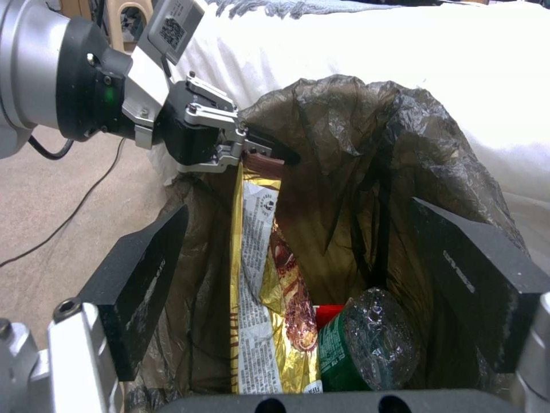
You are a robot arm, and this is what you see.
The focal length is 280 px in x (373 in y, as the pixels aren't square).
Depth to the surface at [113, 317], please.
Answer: About 7.4 cm.
